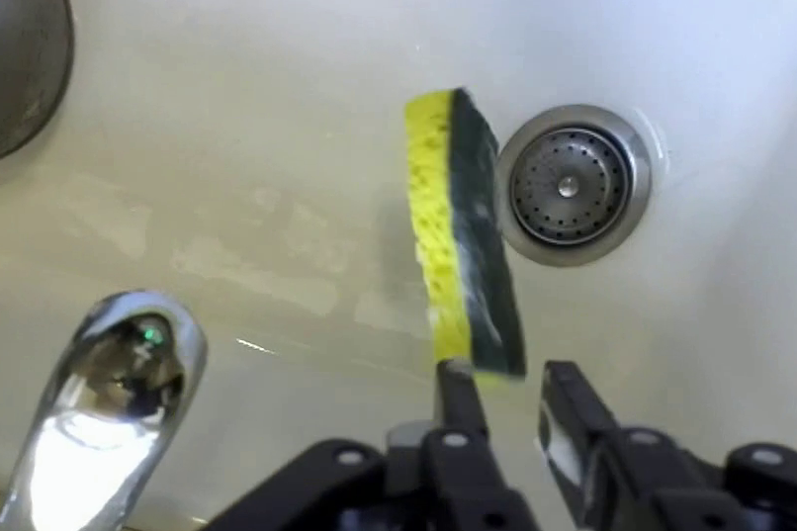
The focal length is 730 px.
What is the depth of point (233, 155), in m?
0.495
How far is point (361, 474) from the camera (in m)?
0.115
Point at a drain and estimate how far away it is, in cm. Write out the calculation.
Pixel: (571, 172)
Endpoints: (573, 106), (573, 264)
Apparent size = 264 - 106 = 158 px
Real size ~ 11.0 cm
Depth = focal length * real size / apparent size = 730 * 11.0 / 158 = 50.8 cm
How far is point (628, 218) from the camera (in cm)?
51.7
